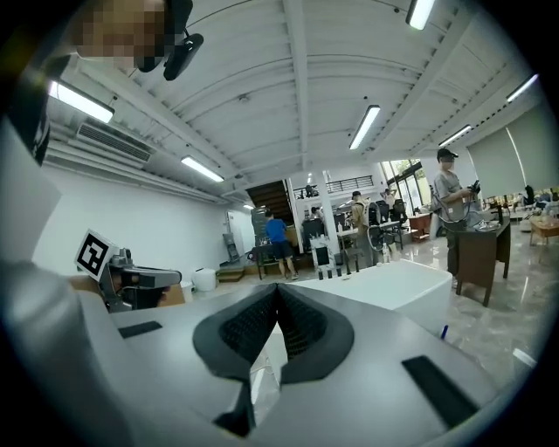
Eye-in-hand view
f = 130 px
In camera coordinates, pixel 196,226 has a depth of 3.36m.
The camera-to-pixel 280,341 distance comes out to 0.62m.
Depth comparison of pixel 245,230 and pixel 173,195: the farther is pixel 245,230.
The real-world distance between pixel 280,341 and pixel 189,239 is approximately 3.44m.
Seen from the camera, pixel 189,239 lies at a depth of 3.06m.
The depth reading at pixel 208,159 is 2.37m.
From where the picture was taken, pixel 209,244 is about 3.77m away.
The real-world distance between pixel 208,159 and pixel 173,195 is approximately 1.39m.
